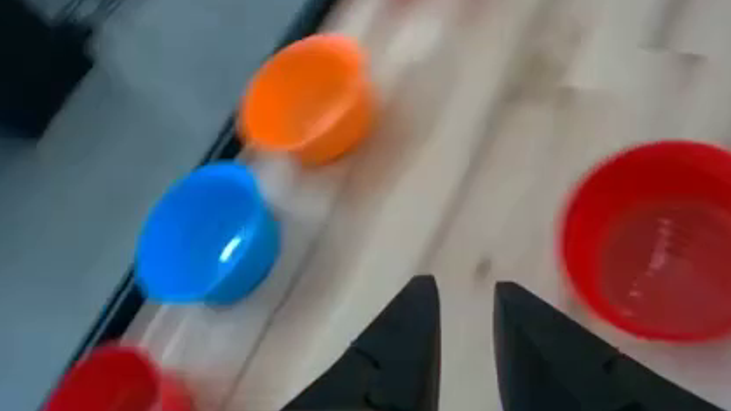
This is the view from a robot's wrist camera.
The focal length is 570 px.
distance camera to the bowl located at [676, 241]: 33 centimeters
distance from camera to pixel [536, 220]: 38 centimeters
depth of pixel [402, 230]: 43 centimeters
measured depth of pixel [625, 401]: 6 centimeters
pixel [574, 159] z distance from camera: 38 centimeters
